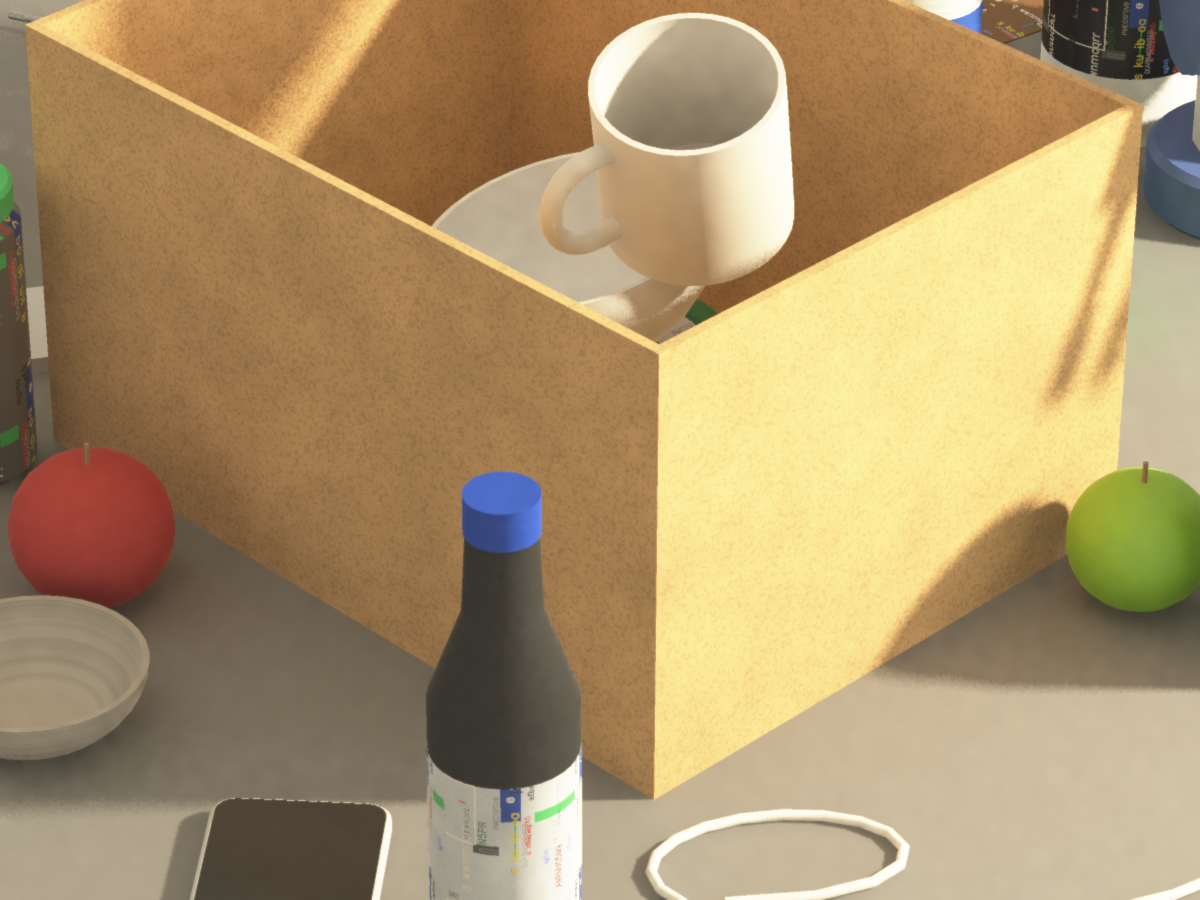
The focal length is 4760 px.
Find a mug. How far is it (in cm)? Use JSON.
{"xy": [684, 192], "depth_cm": 205.0}
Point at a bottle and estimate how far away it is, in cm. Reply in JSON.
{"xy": [503, 717], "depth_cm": 181.1}
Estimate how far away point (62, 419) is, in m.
2.241
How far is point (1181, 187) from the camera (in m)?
2.406
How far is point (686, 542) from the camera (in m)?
1.958
